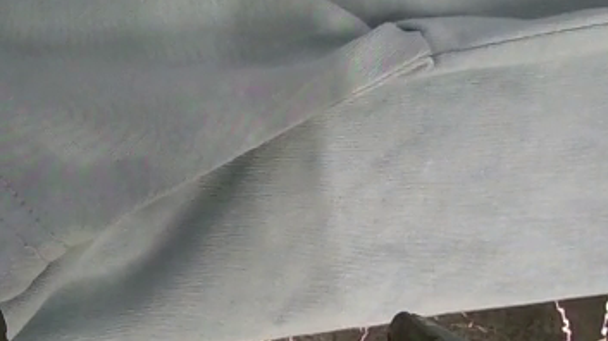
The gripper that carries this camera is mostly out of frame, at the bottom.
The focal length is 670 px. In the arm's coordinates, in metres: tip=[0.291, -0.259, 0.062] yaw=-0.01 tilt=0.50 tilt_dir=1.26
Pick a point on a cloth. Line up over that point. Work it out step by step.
Cloth: pixel (155, 90)
Going straight down, the gripper lands at: (178, 268)
Offset right in the picture ≈ -0.005 m
Offset up in the picture ≈ 0.047 m
Picture right, in the arm's axes = (cos(yaw), sin(yaw)) = (cos(-0.01), sin(-0.01)) = (1.000, -0.010)
Picture up, in the arm's axes = (-sin(yaw), cos(yaw)) = (0.010, 1.000)
Move = offset right · picture right + offset up · picture up = -0.005 · (1.000, -0.010) + 0.047 · (0.010, 1.000) = (-0.005, 0.047) m
Target = tip + move = (0.291, -0.259) + (-0.005, 0.047) = (0.286, -0.212) m
Length of the move = √((-0.005)² + 0.047²) = 0.047 m
Lined up to begin with (within 0.02 m)? 0.047 ≥ 0.02, so no
